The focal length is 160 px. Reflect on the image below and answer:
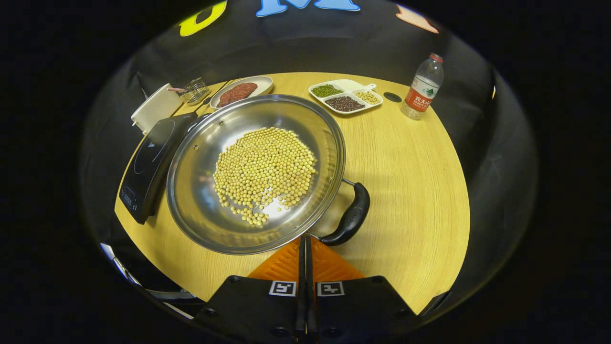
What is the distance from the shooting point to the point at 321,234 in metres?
0.18

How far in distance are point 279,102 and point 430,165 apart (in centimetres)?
30.2

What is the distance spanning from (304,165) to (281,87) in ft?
1.14

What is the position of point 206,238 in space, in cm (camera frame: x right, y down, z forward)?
(-11.9, 8.4, 14.0)

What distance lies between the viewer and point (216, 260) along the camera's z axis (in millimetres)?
173

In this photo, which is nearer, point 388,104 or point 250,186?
point 250,186

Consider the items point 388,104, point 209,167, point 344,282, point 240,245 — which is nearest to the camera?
point 344,282

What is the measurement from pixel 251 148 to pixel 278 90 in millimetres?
271

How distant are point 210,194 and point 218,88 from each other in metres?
0.56

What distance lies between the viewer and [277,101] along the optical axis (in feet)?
0.75

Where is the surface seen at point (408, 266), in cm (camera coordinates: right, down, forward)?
(14.4, 14.5, 14.3)

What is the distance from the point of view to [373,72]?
39.4 centimetres

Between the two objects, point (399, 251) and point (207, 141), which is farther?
point (207, 141)

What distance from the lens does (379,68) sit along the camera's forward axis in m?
0.37

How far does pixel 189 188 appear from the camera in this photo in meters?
0.20

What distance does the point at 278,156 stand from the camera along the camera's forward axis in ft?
0.75

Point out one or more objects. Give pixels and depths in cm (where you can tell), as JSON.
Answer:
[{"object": "water bottle", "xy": [422, 89]}, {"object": "black induction cooktop", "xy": [150, 165]}, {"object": "wooden table", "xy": [416, 191], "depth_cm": 19.9}, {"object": "steel pot", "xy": [201, 201], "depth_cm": 19.4}]

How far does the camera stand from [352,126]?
0.28 metres
